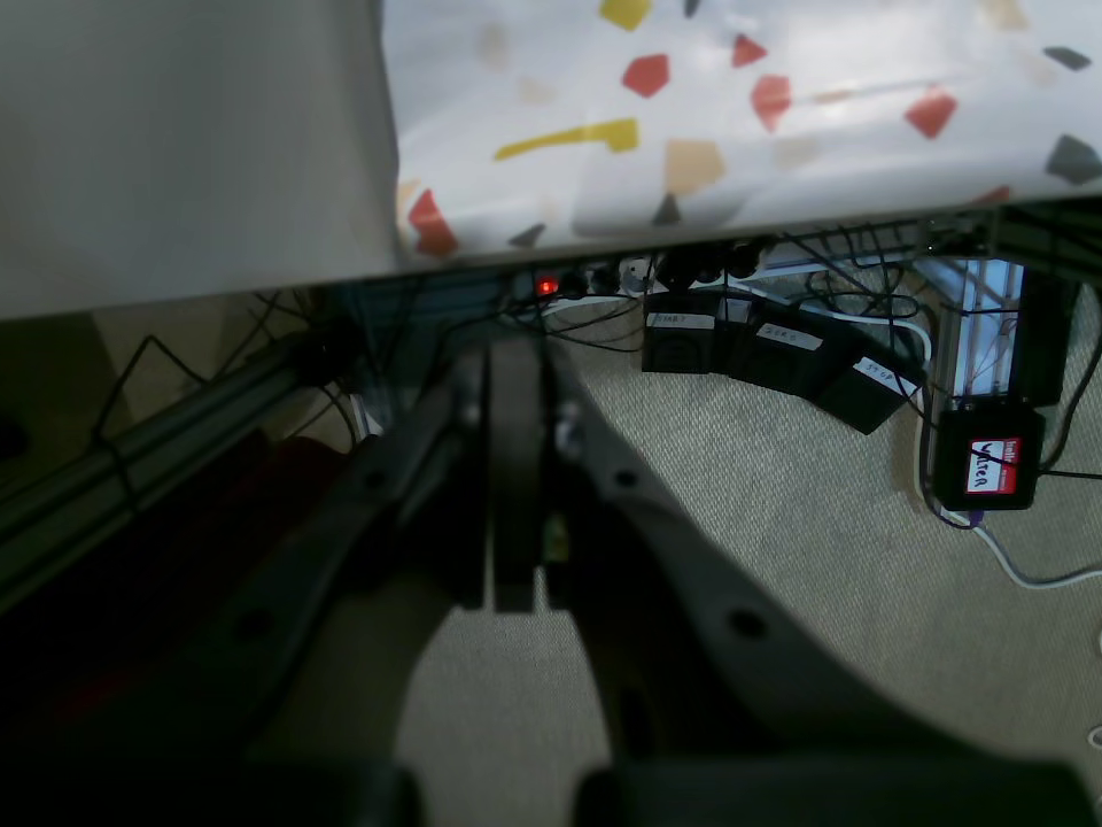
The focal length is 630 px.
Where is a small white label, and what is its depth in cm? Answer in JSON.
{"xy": [773, 331], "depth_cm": 80.3}
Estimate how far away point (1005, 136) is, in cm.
11.3
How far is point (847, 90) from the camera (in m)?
0.119
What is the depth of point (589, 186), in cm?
12.8
